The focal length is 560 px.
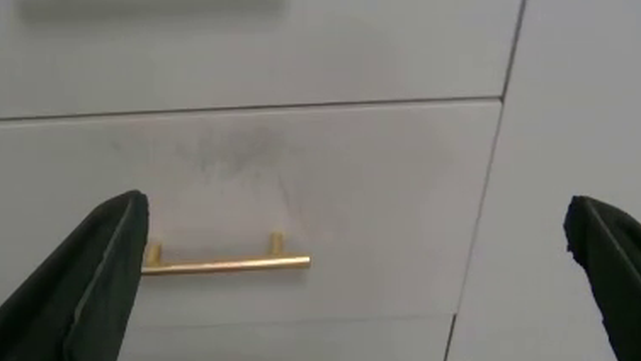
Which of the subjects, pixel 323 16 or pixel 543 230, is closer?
pixel 323 16

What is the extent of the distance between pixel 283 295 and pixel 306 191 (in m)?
0.122

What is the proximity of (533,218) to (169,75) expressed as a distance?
284mm

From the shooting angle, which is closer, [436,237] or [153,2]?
[153,2]

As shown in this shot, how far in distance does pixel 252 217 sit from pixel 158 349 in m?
0.203

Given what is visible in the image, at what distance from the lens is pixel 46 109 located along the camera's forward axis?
1.102 ft

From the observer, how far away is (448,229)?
42.7 centimetres

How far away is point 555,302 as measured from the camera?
503 millimetres

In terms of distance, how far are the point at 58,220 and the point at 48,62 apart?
0.424 feet

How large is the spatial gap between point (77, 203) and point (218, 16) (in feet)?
0.575

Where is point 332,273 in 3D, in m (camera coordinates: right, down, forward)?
(0.010, 0.078, 0.454)

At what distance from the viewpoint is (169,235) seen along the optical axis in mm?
414

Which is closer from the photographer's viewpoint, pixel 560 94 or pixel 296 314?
pixel 560 94

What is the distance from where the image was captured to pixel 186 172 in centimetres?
37.5

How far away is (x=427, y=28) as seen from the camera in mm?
317

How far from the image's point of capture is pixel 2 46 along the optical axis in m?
0.309

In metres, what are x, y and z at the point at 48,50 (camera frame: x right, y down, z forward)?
(-0.150, -0.071, 0.312)

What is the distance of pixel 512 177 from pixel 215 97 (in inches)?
8.40

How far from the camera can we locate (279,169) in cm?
37.7

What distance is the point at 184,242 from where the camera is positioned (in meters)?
0.418

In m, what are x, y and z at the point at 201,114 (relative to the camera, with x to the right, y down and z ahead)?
(-0.073, -0.039, 0.346)
